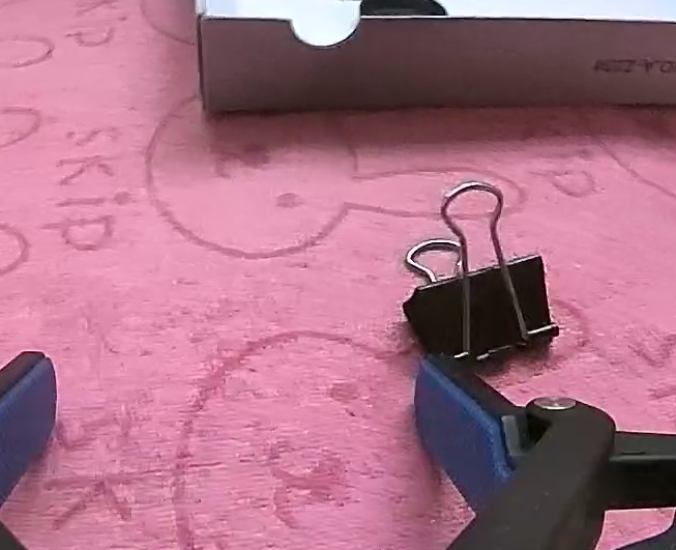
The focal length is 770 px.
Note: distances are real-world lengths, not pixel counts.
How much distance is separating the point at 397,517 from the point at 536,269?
0.07 meters

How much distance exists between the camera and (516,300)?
0.592ft

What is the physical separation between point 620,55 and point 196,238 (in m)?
0.15

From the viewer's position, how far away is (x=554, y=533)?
7.6 centimetres

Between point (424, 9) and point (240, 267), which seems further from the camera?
point (424, 9)

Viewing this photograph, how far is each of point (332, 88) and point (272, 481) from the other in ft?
0.42

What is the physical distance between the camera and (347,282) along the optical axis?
7.83 inches

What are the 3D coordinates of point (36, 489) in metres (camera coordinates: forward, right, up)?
(0.153, -0.063, -0.047)

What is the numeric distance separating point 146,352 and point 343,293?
51mm

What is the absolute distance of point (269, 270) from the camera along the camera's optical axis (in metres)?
0.20

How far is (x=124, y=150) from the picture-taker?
0.750 ft

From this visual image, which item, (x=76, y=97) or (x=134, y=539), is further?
(x=76, y=97)

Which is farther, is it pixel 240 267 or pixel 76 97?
pixel 76 97

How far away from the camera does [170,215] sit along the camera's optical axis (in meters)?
0.21

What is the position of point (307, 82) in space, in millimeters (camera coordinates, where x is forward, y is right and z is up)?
(235, -9, 59)

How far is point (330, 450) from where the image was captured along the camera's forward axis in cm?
16.6

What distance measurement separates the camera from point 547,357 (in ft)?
0.61
